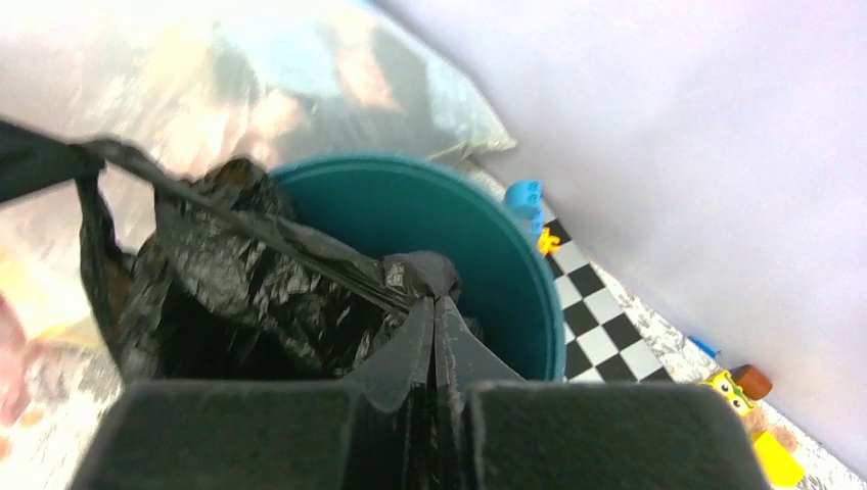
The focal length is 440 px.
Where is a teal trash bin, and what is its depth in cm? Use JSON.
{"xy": [396, 204], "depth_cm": 33.1}
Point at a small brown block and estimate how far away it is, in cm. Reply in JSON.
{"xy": [747, 377], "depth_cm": 50.0}
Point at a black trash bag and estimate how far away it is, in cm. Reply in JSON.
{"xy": [215, 310], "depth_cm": 21.1}
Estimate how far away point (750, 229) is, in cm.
39.4
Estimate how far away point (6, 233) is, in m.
0.331
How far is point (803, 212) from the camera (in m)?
0.351
